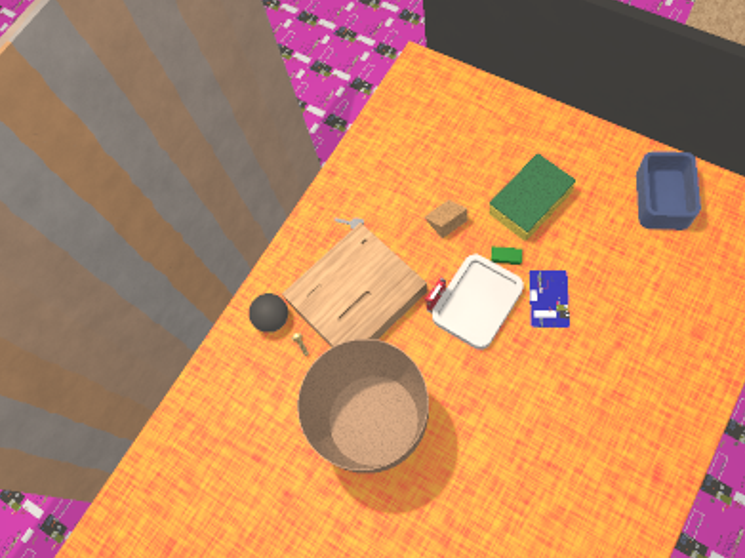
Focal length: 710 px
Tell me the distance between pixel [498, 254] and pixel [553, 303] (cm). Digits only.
11

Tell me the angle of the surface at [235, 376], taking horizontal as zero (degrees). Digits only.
0

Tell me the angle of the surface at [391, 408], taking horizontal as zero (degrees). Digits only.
0

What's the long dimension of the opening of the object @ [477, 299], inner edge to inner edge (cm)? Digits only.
10

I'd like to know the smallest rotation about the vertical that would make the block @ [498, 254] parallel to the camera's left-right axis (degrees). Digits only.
9

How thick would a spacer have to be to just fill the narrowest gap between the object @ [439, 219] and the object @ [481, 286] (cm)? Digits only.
5

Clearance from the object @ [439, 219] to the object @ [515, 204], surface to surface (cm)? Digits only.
3

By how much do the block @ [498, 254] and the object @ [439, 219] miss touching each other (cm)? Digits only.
6

